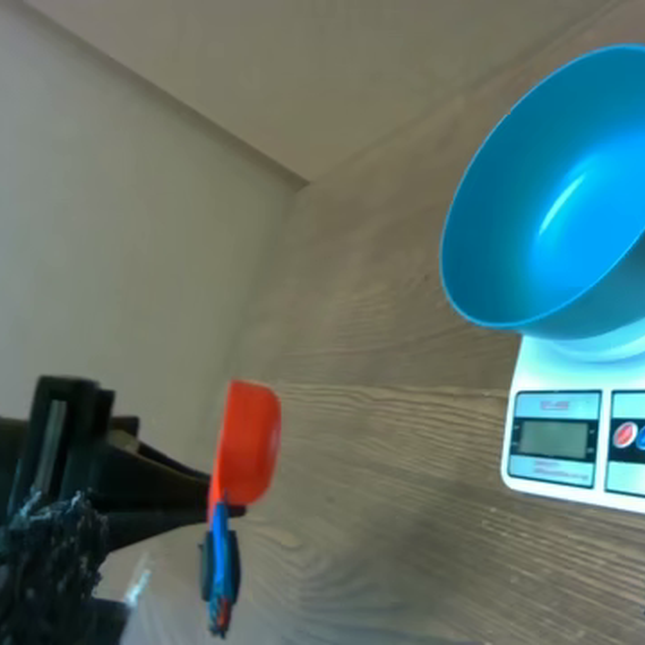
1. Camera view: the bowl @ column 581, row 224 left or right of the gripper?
right
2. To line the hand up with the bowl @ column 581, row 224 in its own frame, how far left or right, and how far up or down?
12.0 cm right, 2.8 cm down
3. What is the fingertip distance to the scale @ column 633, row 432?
25.1 cm
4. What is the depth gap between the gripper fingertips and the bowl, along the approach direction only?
29.3 cm
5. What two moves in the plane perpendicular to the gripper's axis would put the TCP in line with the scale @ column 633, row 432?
12.8 cm right, 11.2 cm down
